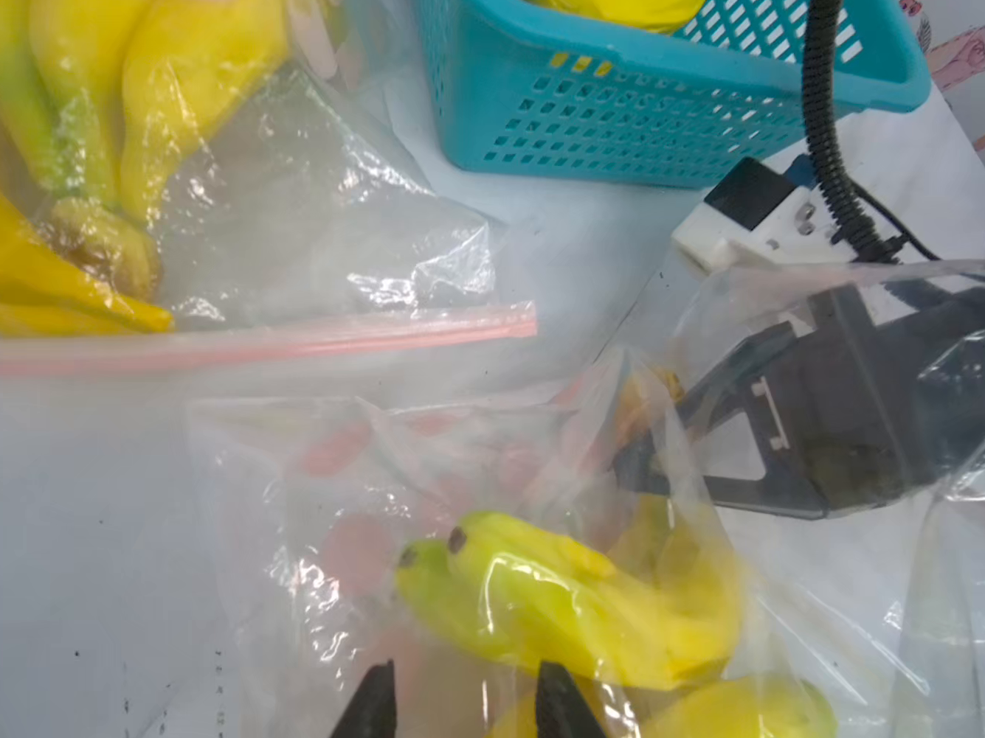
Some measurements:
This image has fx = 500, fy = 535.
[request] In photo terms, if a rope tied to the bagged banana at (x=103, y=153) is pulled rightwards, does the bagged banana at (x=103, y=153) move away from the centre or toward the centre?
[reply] toward the centre
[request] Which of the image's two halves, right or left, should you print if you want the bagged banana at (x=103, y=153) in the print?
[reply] left
